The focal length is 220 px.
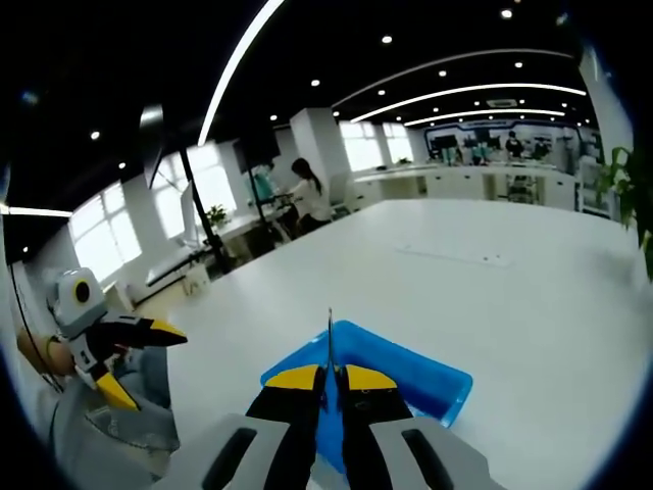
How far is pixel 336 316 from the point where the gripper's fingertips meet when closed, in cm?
22.2

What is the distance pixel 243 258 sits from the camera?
285.8 cm

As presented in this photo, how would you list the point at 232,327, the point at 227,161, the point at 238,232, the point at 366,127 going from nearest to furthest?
the point at 232,327 → the point at 238,232 → the point at 227,161 → the point at 366,127

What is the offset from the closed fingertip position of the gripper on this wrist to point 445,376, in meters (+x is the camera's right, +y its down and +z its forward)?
(0.094, 0.035, 0.019)

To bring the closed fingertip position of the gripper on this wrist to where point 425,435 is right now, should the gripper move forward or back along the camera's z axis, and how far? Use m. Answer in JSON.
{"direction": "back", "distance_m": 0.081}

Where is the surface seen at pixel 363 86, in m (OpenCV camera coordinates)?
(0.645, -3.279, 3.005)

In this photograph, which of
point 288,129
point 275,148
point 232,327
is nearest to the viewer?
point 232,327

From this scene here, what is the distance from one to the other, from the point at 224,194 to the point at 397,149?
4.813 metres

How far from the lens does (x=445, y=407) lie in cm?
14.7

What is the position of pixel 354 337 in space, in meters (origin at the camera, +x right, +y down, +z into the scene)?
(0.029, 0.087, 0.235)

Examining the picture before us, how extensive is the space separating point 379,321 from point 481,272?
0.729 ft

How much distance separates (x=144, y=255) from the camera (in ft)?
9.717

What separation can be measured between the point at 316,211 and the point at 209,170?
291.9 cm

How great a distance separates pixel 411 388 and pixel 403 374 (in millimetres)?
19

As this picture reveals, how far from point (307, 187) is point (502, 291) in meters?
2.038

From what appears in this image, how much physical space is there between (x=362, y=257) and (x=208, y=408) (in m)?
0.459

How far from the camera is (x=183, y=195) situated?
0.766m

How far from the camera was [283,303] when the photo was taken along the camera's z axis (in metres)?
0.425

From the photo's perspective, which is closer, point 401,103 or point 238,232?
point 238,232

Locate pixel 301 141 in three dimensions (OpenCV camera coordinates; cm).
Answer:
(-56.2, -243.9, 386.3)

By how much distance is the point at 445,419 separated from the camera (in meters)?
0.109

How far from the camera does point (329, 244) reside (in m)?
0.693

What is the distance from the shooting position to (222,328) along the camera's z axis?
1.274ft

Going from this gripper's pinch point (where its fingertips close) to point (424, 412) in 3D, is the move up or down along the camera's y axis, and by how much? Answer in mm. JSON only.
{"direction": "down", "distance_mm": 83}

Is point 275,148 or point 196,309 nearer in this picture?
point 196,309

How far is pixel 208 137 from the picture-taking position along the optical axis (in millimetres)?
3332

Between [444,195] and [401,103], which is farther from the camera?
[401,103]
